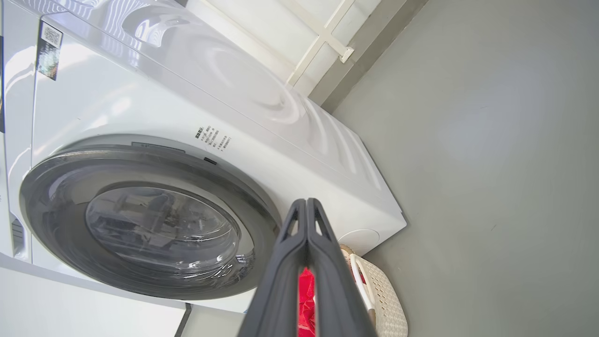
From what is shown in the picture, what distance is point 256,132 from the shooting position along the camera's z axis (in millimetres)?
390

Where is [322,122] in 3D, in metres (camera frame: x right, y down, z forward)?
(0.074, -0.195, 0.701)

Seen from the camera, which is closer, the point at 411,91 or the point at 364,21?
the point at 411,91

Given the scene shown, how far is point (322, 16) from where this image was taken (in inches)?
44.61

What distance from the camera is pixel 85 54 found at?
0.28 m

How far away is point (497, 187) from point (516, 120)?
0.520ft

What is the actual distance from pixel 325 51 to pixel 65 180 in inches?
49.72

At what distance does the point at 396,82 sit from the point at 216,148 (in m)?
0.81

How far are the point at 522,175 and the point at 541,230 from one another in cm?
11.3

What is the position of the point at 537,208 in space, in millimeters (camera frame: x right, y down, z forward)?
(422, 40, 383)

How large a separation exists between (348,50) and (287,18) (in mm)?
342

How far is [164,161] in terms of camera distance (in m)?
0.34

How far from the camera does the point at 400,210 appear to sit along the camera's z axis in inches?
22.97

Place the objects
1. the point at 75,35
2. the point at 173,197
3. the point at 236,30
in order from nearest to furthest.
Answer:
the point at 75,35
the point at 173,197
the point at 236,30

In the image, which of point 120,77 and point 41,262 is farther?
point 41,262

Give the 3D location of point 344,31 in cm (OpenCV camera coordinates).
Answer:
(25.3, -84.0, 122.0)

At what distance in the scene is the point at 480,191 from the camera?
0.47 m

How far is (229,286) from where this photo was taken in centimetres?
59.0

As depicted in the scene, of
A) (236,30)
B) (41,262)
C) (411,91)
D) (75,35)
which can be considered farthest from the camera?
(236,30)

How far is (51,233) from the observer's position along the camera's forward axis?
40.5 cm

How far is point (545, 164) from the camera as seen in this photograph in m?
0.40

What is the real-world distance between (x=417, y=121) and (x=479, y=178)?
0.963 ft

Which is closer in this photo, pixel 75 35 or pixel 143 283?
pixel 75 35
